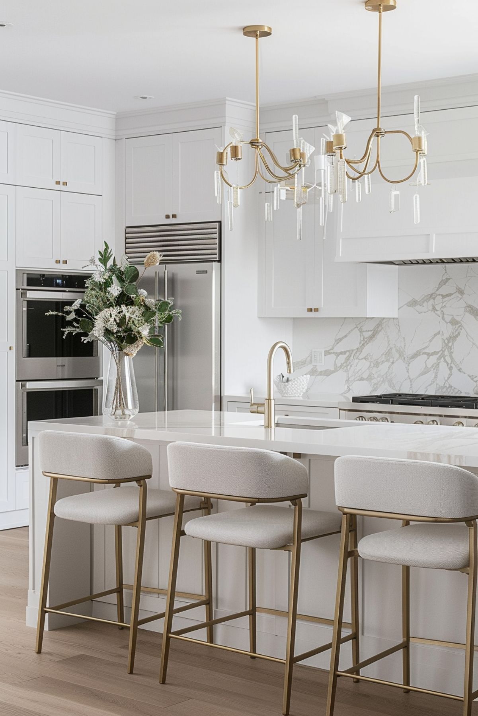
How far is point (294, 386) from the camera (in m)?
5.91
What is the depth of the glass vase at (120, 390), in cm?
407.4
